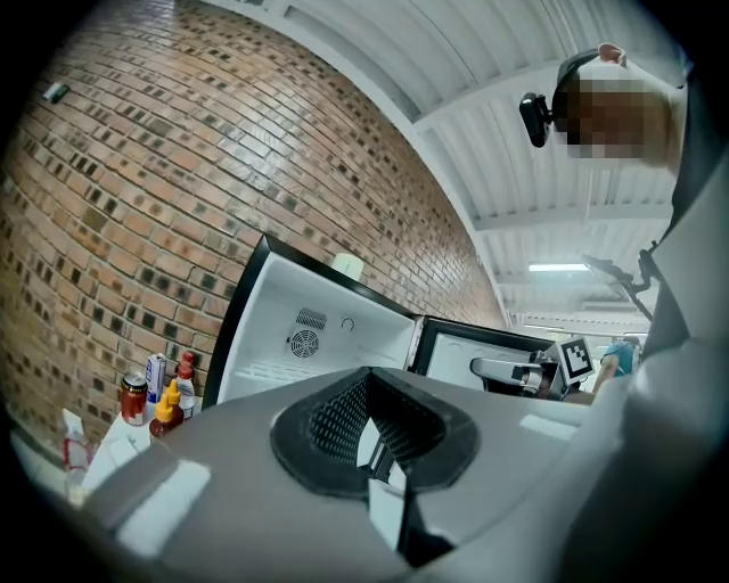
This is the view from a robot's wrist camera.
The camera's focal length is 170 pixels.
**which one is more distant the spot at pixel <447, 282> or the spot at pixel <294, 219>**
the spot at pixel <447, 282>

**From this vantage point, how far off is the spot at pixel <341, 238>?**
27.7 in

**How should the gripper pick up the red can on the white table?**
Grip it gently around its sides and keep it upright so it doesn't get dented or knock over the bottles beside it.

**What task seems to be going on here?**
Loading or unloading a small fridge

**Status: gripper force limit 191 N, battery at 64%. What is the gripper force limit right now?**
The gripper force limit is 191 N.

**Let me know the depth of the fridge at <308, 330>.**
18.4 in

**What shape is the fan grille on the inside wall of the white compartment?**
Round

